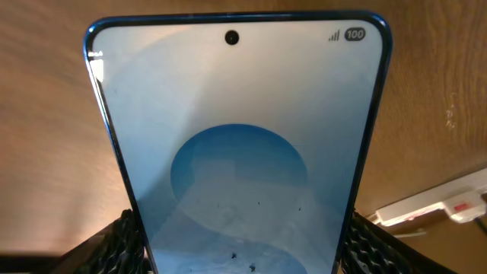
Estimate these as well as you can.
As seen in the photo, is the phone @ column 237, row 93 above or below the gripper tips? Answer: above
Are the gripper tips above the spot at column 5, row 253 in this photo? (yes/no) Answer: yes
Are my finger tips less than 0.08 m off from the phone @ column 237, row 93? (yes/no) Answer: yes
